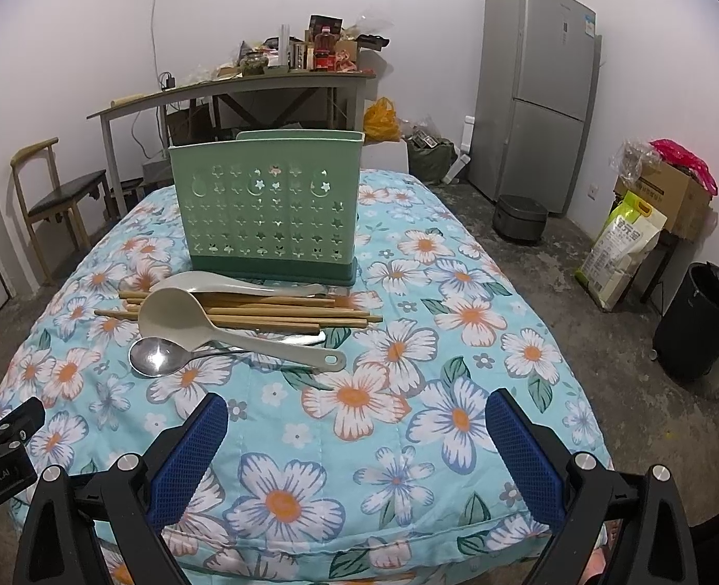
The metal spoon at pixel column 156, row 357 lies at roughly 21.2 cm from the camera.
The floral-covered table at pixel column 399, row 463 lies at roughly 17.1 cm from the camera.
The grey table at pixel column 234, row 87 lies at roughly 89.9 cm from the camera.
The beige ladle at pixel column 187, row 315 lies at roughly 23.6 cm from the camera.
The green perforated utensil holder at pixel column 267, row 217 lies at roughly 28.0 cm from the camera.
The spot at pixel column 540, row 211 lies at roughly 146.9 cm from the camera.
